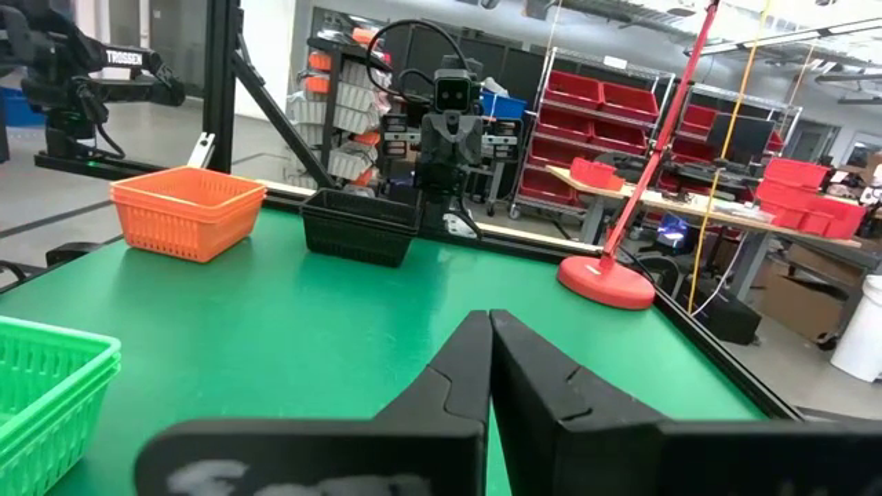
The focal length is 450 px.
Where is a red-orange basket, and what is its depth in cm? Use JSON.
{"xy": [188, 207], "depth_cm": 44.9}
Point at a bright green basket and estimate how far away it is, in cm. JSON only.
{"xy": [59, 363], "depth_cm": 22.6}
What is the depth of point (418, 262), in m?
0.621
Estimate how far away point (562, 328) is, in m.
0.521
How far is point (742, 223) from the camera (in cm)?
224.4
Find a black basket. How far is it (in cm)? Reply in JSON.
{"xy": [360, 228], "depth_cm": 56.2}
